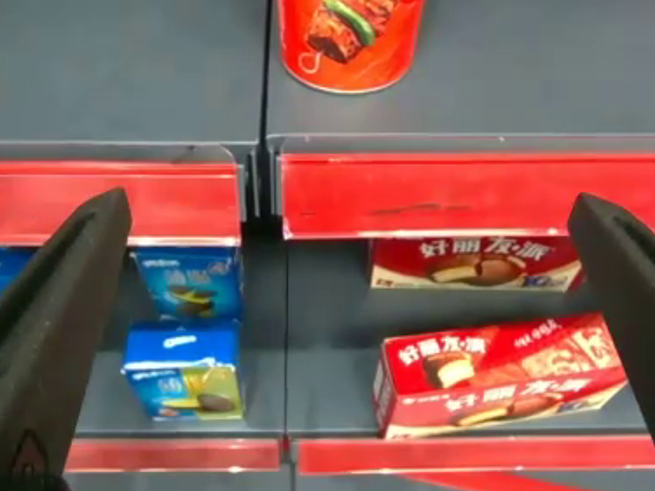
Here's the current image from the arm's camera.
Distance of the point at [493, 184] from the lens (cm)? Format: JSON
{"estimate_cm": 24.7}

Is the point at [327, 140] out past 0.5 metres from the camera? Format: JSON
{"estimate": false}

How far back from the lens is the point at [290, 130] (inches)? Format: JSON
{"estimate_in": 9.7}

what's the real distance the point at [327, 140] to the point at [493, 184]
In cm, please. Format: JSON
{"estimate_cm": 7.4}

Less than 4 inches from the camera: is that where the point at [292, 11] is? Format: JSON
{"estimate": false}

